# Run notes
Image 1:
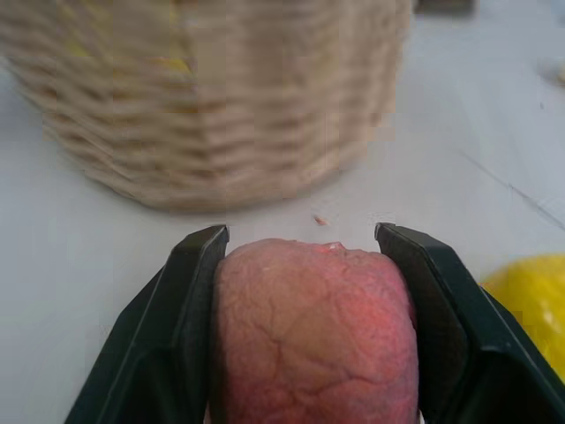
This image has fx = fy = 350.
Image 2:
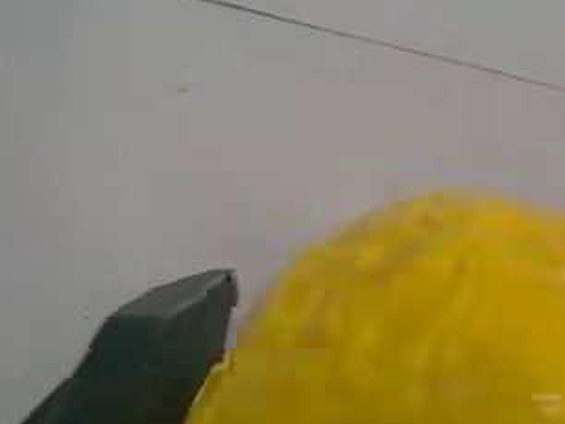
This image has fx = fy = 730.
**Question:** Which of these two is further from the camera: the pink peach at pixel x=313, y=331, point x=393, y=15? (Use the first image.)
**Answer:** Point x=393, y=15 is further away.

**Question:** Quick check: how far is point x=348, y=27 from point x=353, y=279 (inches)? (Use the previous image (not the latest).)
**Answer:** Somewhere around 4 in.

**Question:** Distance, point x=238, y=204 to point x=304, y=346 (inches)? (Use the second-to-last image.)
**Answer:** Looks like 4 in.

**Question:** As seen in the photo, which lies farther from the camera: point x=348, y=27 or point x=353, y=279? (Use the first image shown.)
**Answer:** The more distant is point x=348, y=27.

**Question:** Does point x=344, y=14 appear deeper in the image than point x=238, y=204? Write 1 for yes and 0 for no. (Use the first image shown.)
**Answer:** 0

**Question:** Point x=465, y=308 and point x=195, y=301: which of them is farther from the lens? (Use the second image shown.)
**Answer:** Point x=195, y=301.

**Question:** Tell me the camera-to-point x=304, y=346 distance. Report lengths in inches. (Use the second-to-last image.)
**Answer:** Estimated at 2 in.

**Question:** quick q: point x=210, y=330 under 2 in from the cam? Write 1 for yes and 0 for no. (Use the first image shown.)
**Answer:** 0

